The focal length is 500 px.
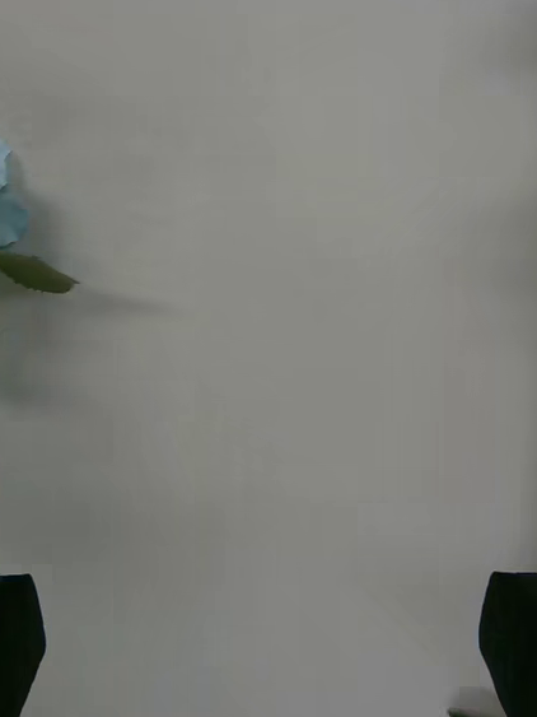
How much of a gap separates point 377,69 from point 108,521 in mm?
299

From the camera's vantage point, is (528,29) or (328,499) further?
(328,499)

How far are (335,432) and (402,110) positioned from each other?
0.167 m

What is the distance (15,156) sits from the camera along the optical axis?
0.281 m

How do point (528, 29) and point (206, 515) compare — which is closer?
point (528, 29)

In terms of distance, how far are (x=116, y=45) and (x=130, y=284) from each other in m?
0.128

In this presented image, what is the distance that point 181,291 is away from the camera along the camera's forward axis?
27.7cm

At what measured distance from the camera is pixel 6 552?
0.340 m

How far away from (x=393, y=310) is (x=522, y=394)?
7.6 centimetres

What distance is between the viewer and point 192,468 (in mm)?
299

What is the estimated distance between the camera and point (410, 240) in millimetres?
249

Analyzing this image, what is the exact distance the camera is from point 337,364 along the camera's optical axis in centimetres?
26.9

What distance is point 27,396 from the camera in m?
0.311

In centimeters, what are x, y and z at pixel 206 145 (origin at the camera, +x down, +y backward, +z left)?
(-11.2, -25.8, 3.3)

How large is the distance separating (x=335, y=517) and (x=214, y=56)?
25.6 cm

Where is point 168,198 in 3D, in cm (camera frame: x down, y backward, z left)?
(-8.8, -26.8, 5.4)

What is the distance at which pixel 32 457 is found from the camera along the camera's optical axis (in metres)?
0.320

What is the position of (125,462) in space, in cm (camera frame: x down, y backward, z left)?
(6.4, -30.7, 8.8)

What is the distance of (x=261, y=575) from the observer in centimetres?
30.4

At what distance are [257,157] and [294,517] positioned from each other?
200mm
